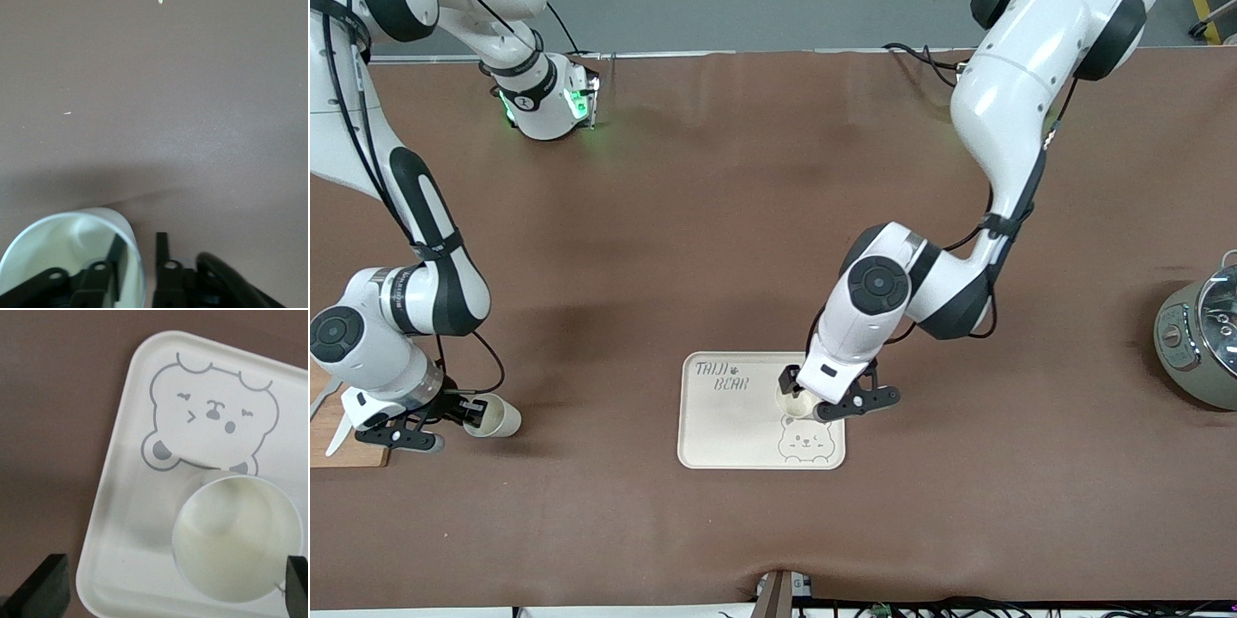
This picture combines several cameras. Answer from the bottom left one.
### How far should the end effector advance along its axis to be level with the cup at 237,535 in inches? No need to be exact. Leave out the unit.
5

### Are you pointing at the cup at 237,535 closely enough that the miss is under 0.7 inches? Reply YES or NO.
NO.

